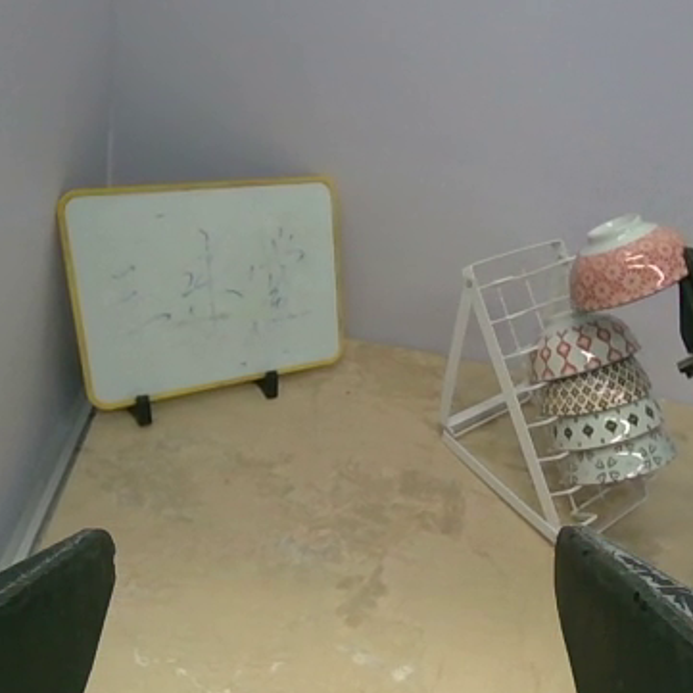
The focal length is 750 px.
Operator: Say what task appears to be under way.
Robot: placing or removing bowls on a rack
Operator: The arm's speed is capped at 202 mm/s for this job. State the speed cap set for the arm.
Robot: 202 mm/s
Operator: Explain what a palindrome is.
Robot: A palindrome is a word or phrase that reads the same forwards and backwards.
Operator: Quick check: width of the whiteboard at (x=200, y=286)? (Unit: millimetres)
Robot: 293 mm.
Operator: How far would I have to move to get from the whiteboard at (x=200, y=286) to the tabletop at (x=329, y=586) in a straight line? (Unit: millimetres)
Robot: 333 mm.
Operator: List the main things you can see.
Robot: whiteboard, white wire rack, patterned bowls, gripper fingers, tan surface, walls
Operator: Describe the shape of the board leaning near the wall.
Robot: It is a rectangle with rounded corners.
